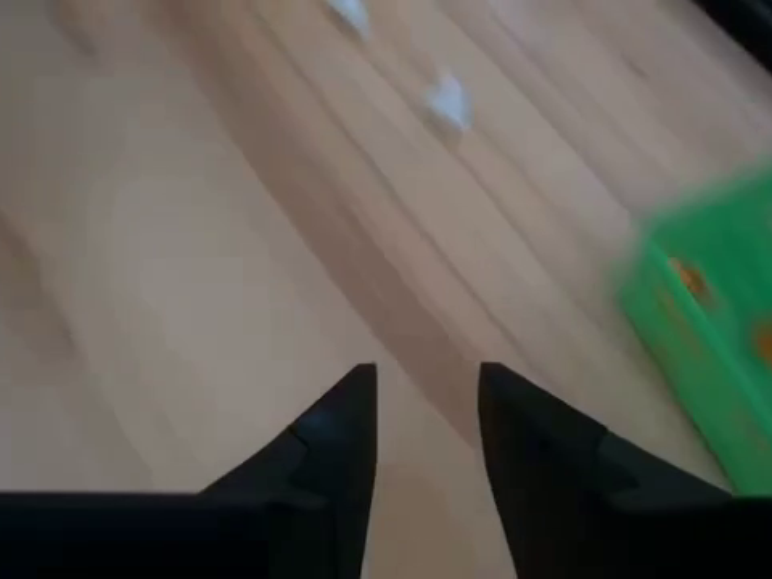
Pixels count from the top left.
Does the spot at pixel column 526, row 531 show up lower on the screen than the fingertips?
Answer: Yes
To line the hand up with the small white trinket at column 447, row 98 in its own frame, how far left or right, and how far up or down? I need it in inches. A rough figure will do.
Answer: Right by 1 in and up by 2 in
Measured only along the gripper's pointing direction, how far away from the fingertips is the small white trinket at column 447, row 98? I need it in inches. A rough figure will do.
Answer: 8 in
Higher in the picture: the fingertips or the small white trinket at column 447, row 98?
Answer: The small white trinket at column 447, row 98
